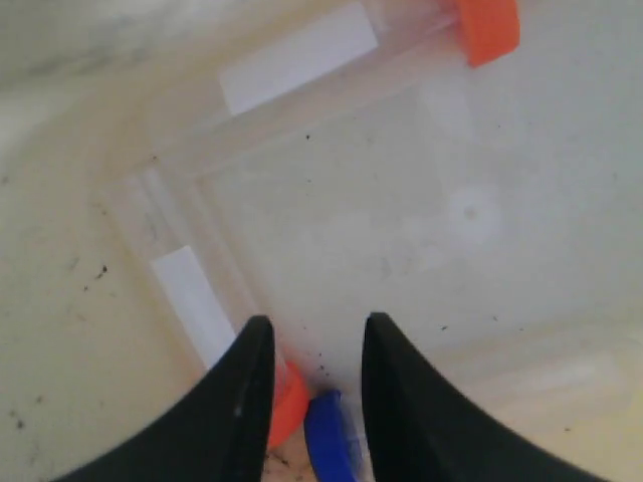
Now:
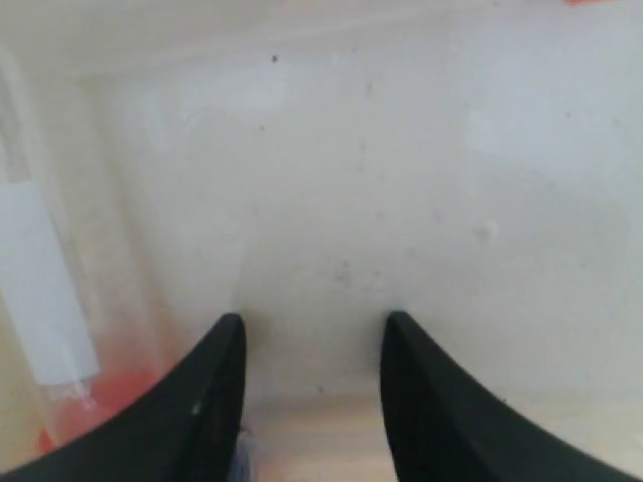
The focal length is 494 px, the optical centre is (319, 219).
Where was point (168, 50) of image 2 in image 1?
[257, 167]
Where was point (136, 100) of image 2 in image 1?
[243, 198]
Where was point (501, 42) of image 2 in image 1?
[443, 121]
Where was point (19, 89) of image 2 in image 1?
[175, 207]
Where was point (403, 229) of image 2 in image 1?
[415, 238]
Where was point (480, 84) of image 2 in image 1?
[438, 146]
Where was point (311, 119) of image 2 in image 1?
[346, 186]
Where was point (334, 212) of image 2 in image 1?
[371, 237]
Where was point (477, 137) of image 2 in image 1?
[444, 175]
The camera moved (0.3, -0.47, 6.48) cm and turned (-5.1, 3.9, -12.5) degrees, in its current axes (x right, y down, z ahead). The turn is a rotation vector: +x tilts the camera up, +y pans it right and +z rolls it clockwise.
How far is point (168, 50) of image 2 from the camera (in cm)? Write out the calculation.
Same point in image 1: (257, 167)
Lens distortion: small
Without the rotation = (257, 167) rotated by (5.1, -3.9, 12.5) degrees = (240, 105)
Parallax in x = 240 - 168 = 72 px
Pixels from centre = 240 - 319 = -79 px
Depth = (focal length × move right - pixels from centre × move ahead) / parallax = (494 × 0.3 - (-79) × 6.48) / 72 = (148.2 - (-511.92)) / 72 = 660.12 / 72 = 9.2 cm
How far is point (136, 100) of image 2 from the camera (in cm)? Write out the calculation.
Same point in image 1: (243, 198)
Lens distortion: small
Without the rotation = (243, 198) rotated by (5.1, -3.9, 12.5) degrees = (219, 133)
Parallax in x = 219 - 136 = 83 px
Pixels from centre = 219 - 319 = -100 px
Depth = (focal length × move right - pixels from centre × move ahead) / parallax = (494 × 0.3 - (-100) × 6.48) / 83 = (148.2 - (-648)) / 83 = 796.2 / 83 = 9.6 cm
